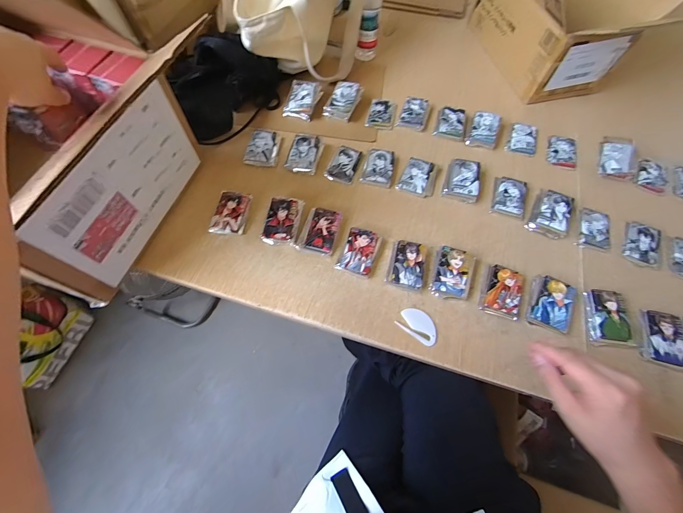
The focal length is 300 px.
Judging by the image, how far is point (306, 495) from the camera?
51.0cm

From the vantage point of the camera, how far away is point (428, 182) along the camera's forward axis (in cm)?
62.3

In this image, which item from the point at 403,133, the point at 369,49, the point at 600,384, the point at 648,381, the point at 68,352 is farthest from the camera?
the point at 68,352

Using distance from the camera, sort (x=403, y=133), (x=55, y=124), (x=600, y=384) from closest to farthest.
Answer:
(x=600, y=384)
(x=55, y=124)
(x=403, y=133)

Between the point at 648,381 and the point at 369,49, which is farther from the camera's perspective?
the point at 369,49

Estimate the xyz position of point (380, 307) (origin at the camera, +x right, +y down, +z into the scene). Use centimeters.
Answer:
(6.8, 8.9, 52.3)

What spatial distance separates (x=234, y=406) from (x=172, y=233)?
0.752m

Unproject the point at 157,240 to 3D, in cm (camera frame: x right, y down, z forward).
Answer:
(-33.8, -2.9, 55.0)

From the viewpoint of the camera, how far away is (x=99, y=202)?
0.426 m

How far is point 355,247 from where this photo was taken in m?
0.545

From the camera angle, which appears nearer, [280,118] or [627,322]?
[627,322]

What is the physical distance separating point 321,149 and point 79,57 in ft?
1.339

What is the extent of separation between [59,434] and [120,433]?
0.164m

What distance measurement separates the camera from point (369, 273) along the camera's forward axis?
21.38 inches

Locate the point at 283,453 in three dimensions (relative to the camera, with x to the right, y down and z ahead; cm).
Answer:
(-19.8, 67.0, 102.2)

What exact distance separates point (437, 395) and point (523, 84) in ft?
2.455

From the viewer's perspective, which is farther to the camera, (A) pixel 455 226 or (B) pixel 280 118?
(B) pixel 280 118

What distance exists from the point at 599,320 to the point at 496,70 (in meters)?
0.667

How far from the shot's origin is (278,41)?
638 mm

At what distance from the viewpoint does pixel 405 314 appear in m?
0.516

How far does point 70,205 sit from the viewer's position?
0.389m

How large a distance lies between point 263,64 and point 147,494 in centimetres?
125.3

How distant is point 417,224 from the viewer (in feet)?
1.941
